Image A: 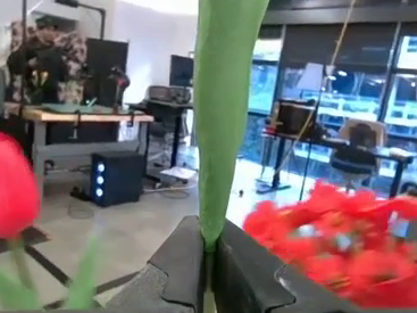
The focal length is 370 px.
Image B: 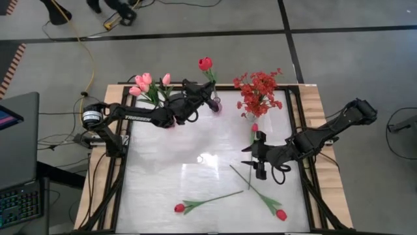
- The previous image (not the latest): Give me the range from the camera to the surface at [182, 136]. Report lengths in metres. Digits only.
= 4.60
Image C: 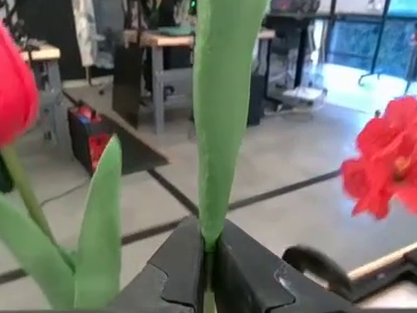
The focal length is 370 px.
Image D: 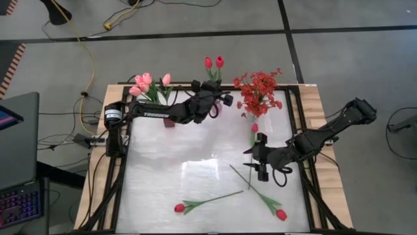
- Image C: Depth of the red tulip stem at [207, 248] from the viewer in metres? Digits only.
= 0.09
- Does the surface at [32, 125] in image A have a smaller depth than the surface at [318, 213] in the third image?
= no
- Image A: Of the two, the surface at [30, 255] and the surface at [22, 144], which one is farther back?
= surface at [22, 144]
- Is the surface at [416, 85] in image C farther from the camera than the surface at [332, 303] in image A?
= yes
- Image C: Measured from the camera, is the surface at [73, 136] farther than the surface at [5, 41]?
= yes
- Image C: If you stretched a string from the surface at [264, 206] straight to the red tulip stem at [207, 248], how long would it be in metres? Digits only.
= 2.26
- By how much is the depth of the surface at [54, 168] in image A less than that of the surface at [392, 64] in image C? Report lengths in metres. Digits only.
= 1.45
